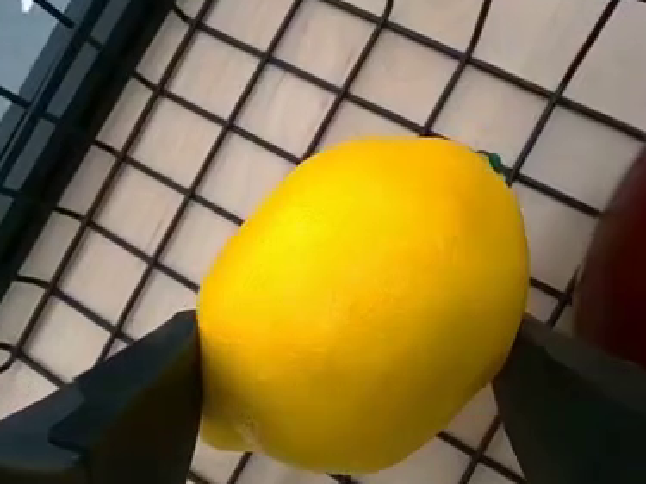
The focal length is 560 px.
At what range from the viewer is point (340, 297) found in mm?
79

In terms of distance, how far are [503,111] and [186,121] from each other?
0.326ft

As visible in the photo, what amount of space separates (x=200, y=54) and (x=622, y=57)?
0.420 feet

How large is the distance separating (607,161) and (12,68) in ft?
0.65

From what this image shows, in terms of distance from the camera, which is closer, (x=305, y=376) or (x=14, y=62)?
(x=305, y=376)

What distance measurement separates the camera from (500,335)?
0.09 meters

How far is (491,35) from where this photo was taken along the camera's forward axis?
0.17 m

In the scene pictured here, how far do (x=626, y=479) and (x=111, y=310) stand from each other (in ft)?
0.50

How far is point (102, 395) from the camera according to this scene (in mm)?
70

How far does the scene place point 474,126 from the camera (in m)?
0.16

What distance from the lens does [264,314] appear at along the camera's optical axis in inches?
3.21

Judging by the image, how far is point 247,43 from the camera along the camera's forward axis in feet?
0.60

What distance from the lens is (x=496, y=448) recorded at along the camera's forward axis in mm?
153

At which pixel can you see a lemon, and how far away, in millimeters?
[359,305], 78 millimeters

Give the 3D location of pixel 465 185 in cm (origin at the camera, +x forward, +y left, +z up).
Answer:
(8.7, -2.2, 0.9)

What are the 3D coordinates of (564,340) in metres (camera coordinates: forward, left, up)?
(0.090, -0.038, -0.016)

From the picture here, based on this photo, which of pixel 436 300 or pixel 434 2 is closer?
pixel 436 300

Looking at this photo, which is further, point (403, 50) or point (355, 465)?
point (403, 50)
